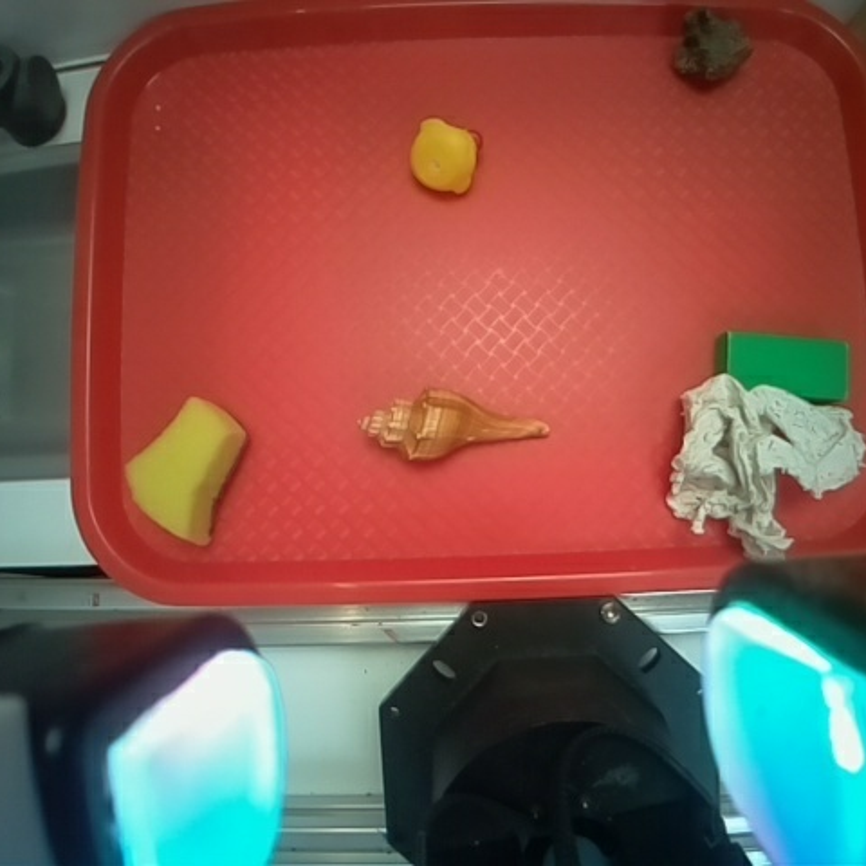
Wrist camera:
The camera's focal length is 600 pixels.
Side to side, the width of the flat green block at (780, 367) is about 27 millimeters.
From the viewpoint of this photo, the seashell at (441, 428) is 270 millimeters away.
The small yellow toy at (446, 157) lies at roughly 284 millimeters from the camera.
